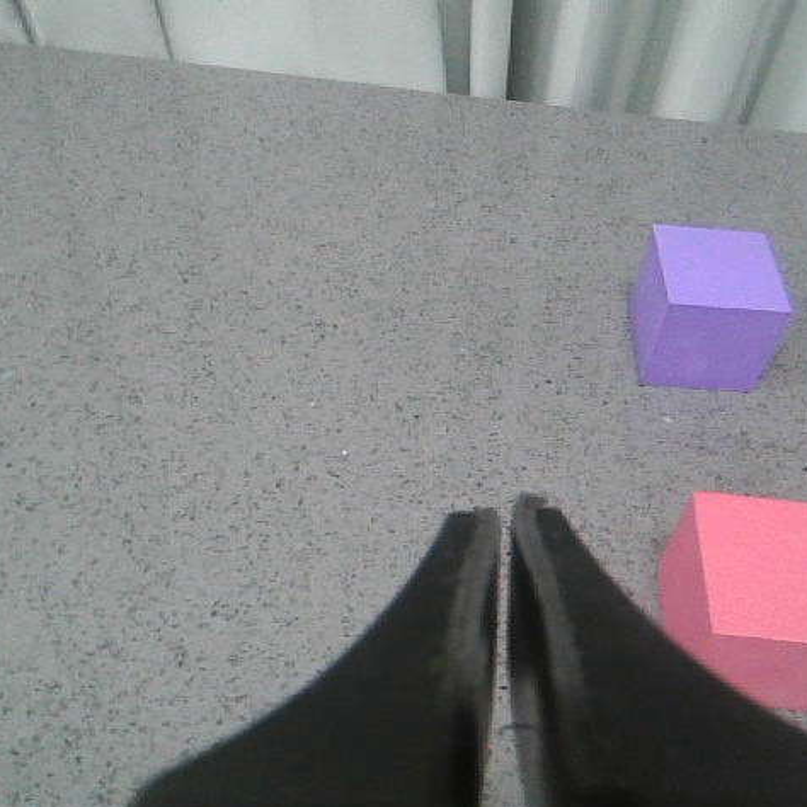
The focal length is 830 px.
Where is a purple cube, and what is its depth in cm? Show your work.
Position in the image: (712, 310)
Edge pixels: (705, 386), (717, 230)
Size in pixels = √((717 - 705)² + (386 - 230)²) = 156 px
Physical size ≈ 8.2 cm
Distance = focal length · physical size / size in pixels = 830 · 8.2 / 156 = 43.6 cm
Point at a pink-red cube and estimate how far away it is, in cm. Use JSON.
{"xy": [765, 600], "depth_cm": 29.8}
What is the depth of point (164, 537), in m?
0.35
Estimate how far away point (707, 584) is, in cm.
30.0
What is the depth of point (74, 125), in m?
0.55
